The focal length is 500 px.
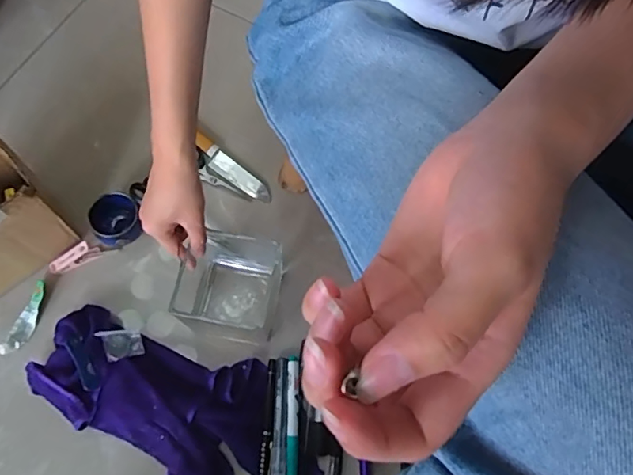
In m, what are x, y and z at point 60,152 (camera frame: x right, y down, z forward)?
(-0.345, -0.115, 0.678)

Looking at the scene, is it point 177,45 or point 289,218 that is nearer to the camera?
point 177,45

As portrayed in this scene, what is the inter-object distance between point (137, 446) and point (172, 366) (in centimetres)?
8.8

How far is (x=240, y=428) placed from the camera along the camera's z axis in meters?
0.538

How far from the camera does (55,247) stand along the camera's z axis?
609 millimetres

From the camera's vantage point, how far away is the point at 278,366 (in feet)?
1.875

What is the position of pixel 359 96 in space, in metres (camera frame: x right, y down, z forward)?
(0.024, -0.080, 0.287)

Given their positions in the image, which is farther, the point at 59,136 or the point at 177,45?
the point at 59,136

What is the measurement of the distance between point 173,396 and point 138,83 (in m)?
0.433

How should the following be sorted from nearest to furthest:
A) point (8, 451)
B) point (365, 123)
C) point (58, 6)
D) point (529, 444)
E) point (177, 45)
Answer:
1. point (529, 444)
2. point (365, 123)
3. point (177, 45)
4. point (8, 451)
5. point (58, 6)

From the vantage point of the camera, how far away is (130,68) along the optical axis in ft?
2.346

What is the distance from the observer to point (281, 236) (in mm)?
642

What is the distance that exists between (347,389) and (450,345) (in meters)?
0.033

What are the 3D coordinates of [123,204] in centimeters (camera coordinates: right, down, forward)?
(-23.7, -4.0, 61.8)

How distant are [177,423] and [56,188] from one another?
1.139 ft

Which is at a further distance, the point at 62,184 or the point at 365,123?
the point at 62,184

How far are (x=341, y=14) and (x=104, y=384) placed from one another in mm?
448

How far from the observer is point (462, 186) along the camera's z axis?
0.542 ft

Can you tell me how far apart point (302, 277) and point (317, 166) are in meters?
0.336

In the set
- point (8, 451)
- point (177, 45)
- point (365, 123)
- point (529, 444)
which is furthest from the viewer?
point (8, 451)

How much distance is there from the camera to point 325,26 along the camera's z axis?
1.071 ft

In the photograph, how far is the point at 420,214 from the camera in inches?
7.62

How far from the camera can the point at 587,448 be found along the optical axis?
157mm
